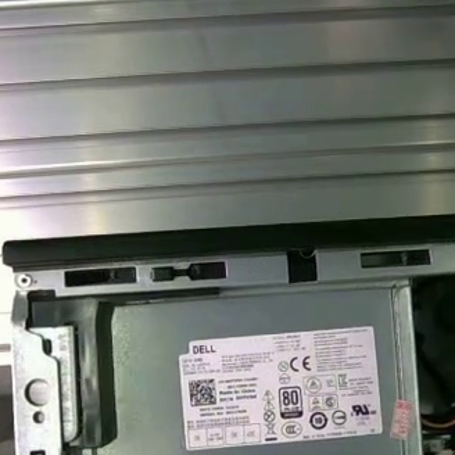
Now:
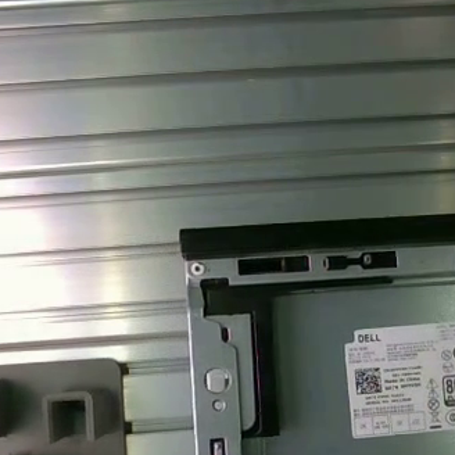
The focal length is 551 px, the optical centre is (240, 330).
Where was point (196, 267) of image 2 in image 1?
[22, 278]
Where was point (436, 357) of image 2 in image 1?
[272, 368]
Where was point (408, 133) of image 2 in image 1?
[316, 138]
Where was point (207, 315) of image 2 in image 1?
[29, 327]
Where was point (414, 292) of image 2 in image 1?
[250, 302]
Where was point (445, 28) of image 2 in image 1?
[355, 32]
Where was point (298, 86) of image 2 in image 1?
[205, 91]
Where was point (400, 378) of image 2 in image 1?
[235, 389]
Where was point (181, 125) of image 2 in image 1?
[86, 131]
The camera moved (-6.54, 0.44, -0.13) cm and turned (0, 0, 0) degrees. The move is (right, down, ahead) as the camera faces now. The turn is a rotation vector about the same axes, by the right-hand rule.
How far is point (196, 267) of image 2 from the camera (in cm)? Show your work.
In image 1: (22, 278)
Lens distortion: small
Corrected for the turn = (22, 278) rotated by (0, 0, 0) degrees = (22, 278)
Disparity in x = 22 − 196 = -174 px
Pixels from centre = 22 − 240 = -218 px
Depth = (focal length × move right − pixels from centre × move ahead) / disparity = (551 × (-6.54) − (-218) × (-0.13)) / (-174) = (-3603.54 − 28.34) / (-174) = -3631.88 / (-174) = 20.9 cm
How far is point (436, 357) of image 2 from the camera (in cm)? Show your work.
In image 1: (272, 368)
Lens distortion: small
Corrected for the turn = (272, 368) rotated by (0, 0, 0) degrees = (272, 368)
Disparity in x = 272 − 436 = -164 px
Pixels from centre = 272 − 240 = 32 px
Depth = (focal length × move right − pixels from centre × move ahead) / disparity = (551 × (-6.54) − 32 × (-0.13)) / (-164) = (-3603.54 − (-4.16)) / (-164) = -3599.38 / (-164) = 21.9 cm
